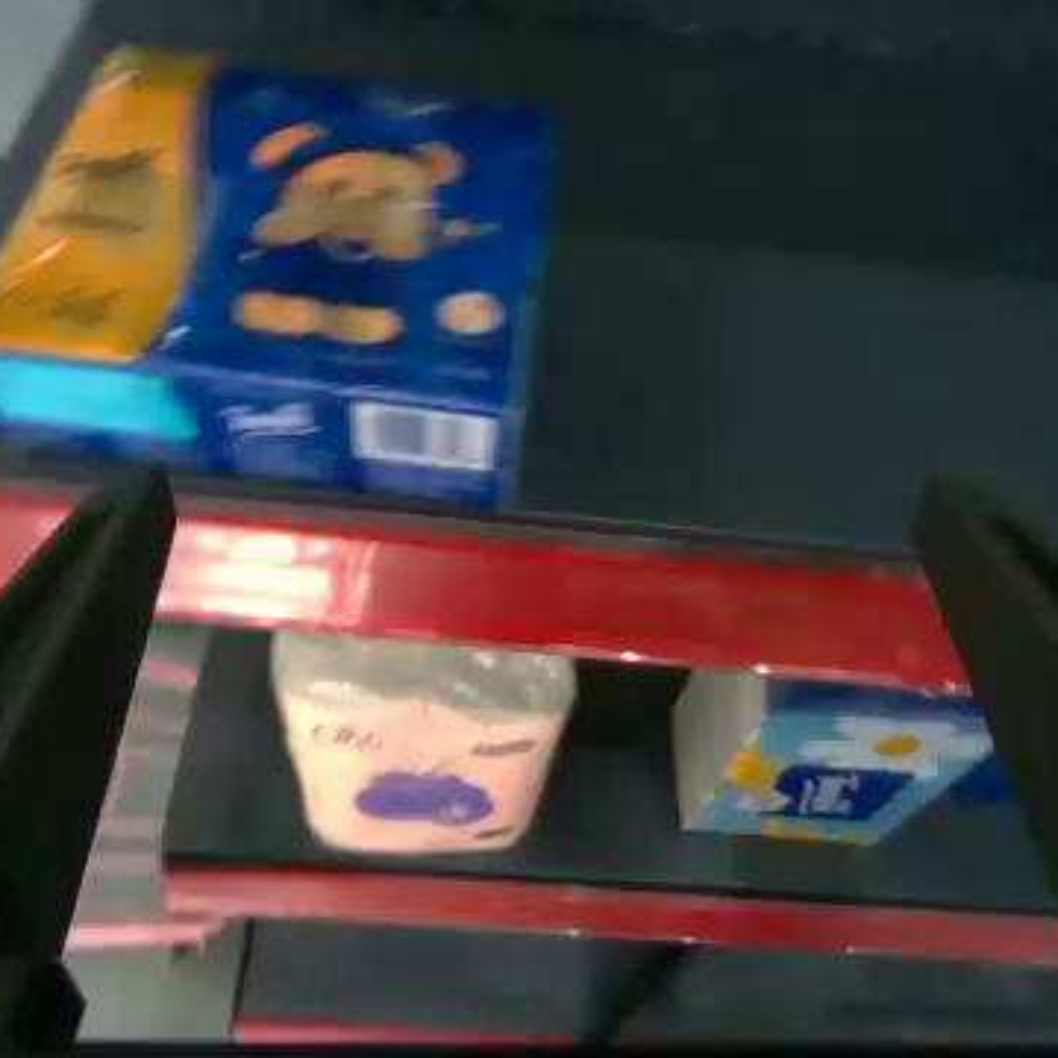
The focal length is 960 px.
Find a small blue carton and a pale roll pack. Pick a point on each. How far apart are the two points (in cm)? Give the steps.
Small blue carton: at (830, 756), depth ≈ 58.1 cm
Pale roll pack: at (418, 747), depth ≈ 56.3 cm
Offset in the image plane ≈ 25.0 cm
Depth offset = 58.1 - 56.3 = 1.8 cm
Straight-line distance = sqrt(offset in the image plane^2 + depth offset^2) = sqrt(25.0^2 + 1.8^2) = 25.1 cm
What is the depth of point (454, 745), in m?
0.558
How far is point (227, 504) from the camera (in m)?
0.309
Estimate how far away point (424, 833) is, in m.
0.657
